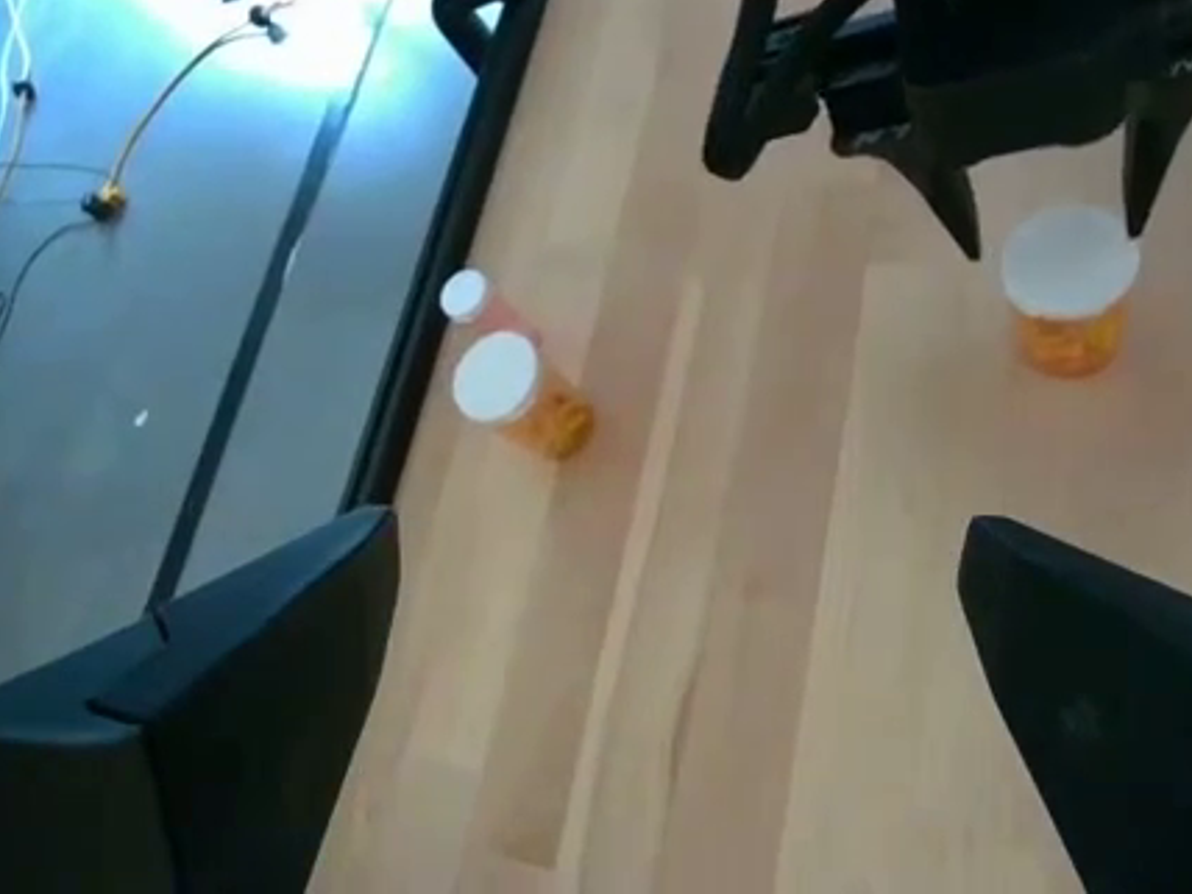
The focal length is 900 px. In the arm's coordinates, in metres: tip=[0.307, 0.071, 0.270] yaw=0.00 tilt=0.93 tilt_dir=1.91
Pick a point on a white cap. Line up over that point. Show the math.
White cap: pixel (1073, 252)
Spot straight below the gripper: (946, 786)
Error right in the image ≈ 0.083 m
Error up in the image ≈ 0.167 m
Image right, in the arm's axes = (cos(yaw), sin(yaw)) = (cos(0.00), sin(0.00)) = (1.000, 0.000)
Image up, in the arm's axes = (-sin(yaw), cos(yaw)) = (0.000, 1.000)
Move = error right × image right + error up × image up = 0.083 × (1.000, 0.000) + 0.167 × (0.000, 1.000) = (0.083, 0.167) m
Goal = tip + move = (0.307, 0.071) + (0.083, 0.167) = (0.390, 0.238) m
Distance to move = √(0.083² + 0.167²) = 0.186 m
Lined up before the move (within 0.02 m)? 0.186 ≥ 0.02, so no
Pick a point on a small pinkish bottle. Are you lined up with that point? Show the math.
Small pinkish bottle: pixel (472, 304)
Spot straight below the gripper: (946, 786)
Error right in the image ≈ -0.177 m
Error up in the image ≈ 0.224 m
Image right, in the arm's axes = (cos(yaw), sin(yaw)) = (cos(0.00), sin(0.00)) = (1.000, 0.000)
Image up, in the arm's axes = (-sin(yaw), cos(yaw)) = (0.000, 1.000)
Move = error right × image right + error up × image up = -0.177 × (1.000, 0.000) + 0.224 × (0.000, 1.000) = (-0.177, 0.224) m
Goal = tip + move = (0.307, 0.071) + (-0.177, 0.224) = (0.130, 0.295) m
Distance to move = √((-0.177)² + 0.224²) = 0.285 m
Lined up (within 0.02 m)? 0.285 ≥ 0.02, so no
